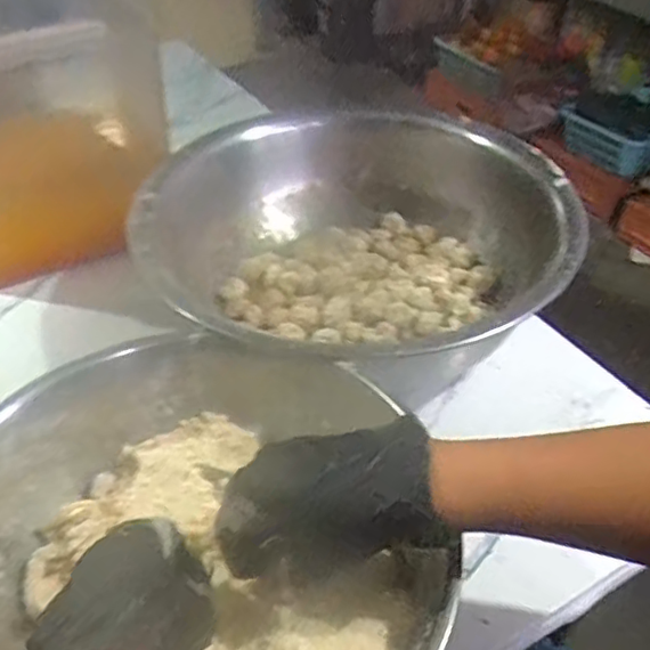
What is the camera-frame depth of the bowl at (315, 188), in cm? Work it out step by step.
Edges: (126, 237), (590, 237)
Physical span across the view ≈ 43.7 cm
Span in pixels = 590 − 126 = 464 px
Focal length ≈ 690 px
Depth = focal length × physical span / span in pixels = 690 × 43.7 / 464 = 65.0 cm
